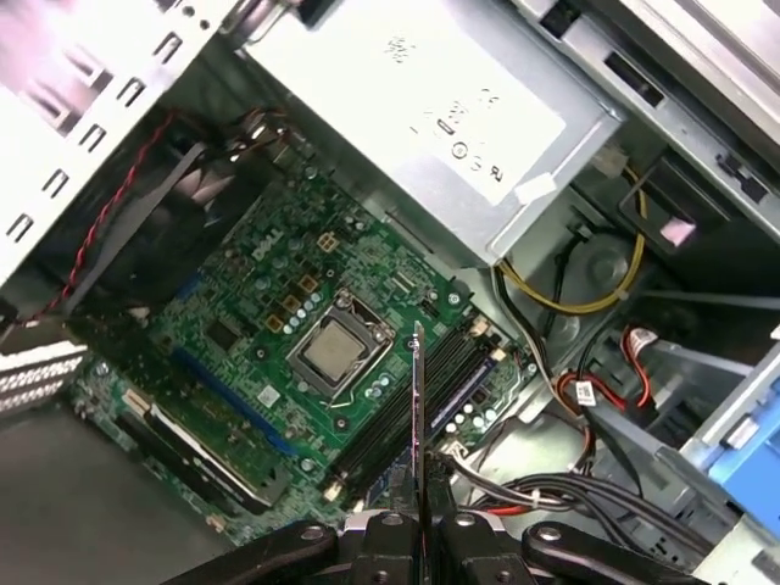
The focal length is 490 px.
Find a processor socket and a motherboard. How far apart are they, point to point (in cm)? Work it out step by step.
Processor socket: pixel (350, 338), depth ≈ 33.2 cm
Motherboard: pixel (258, 390), depth ≈ 34.2 cm
Difference across the image ≈ 7.6 cm
Depth difference = 34.2 - 33.2 = 1.0 cm
Total distance = sqrt(difference across the image^2 + depth difference^2) = sqrt(7.6^2 + 1.0^2) = 7.7 cm
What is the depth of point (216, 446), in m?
0.28
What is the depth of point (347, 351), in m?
0.33
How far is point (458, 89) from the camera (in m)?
0.19
